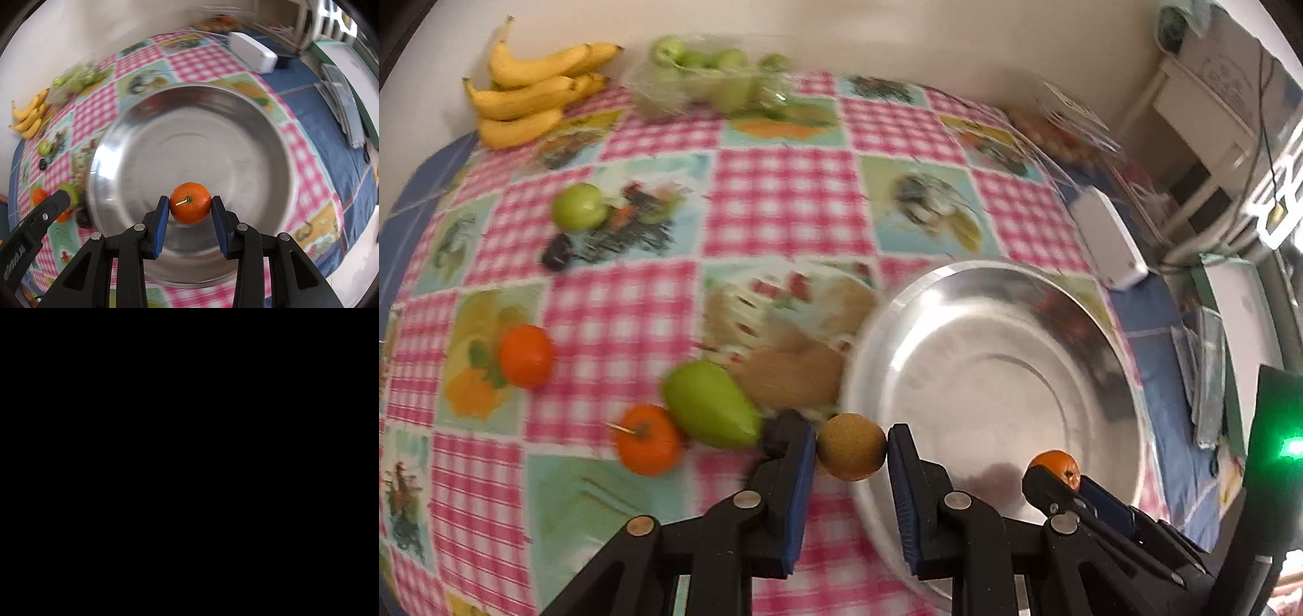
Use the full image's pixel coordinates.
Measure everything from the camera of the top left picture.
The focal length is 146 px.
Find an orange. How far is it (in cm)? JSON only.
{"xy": [190, 202], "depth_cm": 11.1}
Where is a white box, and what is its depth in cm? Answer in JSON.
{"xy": [254, 54], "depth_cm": 19.2}
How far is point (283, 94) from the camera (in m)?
0.19
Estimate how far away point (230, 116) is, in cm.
17.6
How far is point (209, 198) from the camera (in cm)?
11.7
